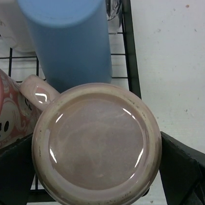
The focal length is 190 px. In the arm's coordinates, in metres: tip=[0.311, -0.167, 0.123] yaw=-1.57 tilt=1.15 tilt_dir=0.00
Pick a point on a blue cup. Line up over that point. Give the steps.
Blue cup: pixel (72, 41)
Where the gripper would land: (96, 146)
Error right in the picture ≈ -0.018 m
Error up in the picture ≈ 0.069 m
Picture right, in the arm's axes = (cos(yaw), sin(yaw)) = (cos(-1.57), sin(-1.57)) = (0.001, -1.000)
Picture up, in the arm's axes = (-sin(yaw), cos(yaw)) = (1.000, 0.001)
Move = error right · picture right + error up · picture up = -0.018 · (0.001, -1.000) + 0.069 · (1.000, 0.001) = (0.069, 0.018) m
Goal = tip + move = (0.311, -0.167) + (0.069, 0.018) = (0.380, -0.149) m
Distance to move = √(0.069² + 0.018²) = 0.071 m
Already lined up (within 0.02 m)? 0.071 ≥ 0.02, so no
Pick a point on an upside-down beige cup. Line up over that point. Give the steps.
Upside-down beige cup: pixel (96, 148)
Where the gripper would land: (96, 146)
Error right in the picture ≈ 0.001 m
Error up in the picture ≈ -0.006 m
Picture right, in the arm's axes = (cos(yaw), sin(yaw)) = (cos(-1.57), sin(-1.57)) = (0.001, -1.000)
Picture up, in the arm's axes = (-sin(yaw), cos(yaw)) = (1.000, 0.001)
Move = error right · picture right + error up · picture up = 0.001 · (0.001, -1.000) + (-0.006) · (1.000, 0.001) = (-0.006, -0.001) m
Goal = tip + move = (0.311, -0.167) + (-0.006, -0.001) = (0.305, -0.168) m
Distance to move = √((-0.006)² + (-0.001)²) = 0.006 m
Already lined up (within 0.02 m)? 0.006 < 0.02, so yes
